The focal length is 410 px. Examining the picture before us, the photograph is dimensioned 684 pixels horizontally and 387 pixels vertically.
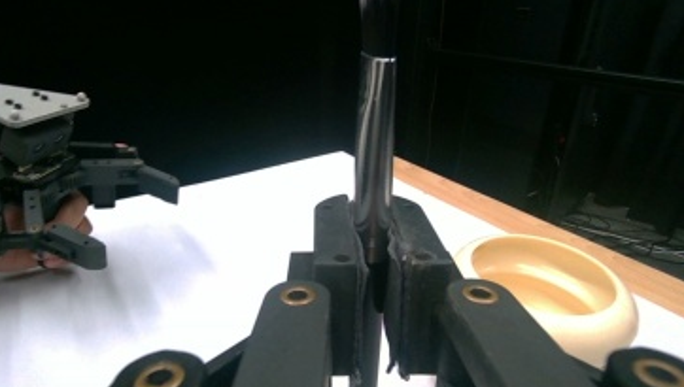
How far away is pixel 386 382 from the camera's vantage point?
0.937 ft

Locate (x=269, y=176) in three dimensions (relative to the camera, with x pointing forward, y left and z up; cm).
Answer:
(60.5, 10.7, 2.5)

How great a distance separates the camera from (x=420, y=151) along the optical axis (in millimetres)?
1619

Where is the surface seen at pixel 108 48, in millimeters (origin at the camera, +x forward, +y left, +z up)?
(848, 489, 305)

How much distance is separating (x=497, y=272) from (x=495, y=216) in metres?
0.283

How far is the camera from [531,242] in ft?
0.902

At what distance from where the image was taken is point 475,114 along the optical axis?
1.513 m

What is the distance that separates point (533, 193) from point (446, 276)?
1.686m

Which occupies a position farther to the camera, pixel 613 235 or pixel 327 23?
pixel 613 235

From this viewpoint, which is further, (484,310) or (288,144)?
(288,144)

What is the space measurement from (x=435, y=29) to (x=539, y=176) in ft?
2.207

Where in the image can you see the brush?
(375, 136)

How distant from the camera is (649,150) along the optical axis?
174.4 centimetres

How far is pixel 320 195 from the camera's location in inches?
21.83

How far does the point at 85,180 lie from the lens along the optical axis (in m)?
0.337

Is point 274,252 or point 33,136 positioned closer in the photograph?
point 33,136

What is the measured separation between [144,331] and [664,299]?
18.82 inches

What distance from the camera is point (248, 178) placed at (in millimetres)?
597
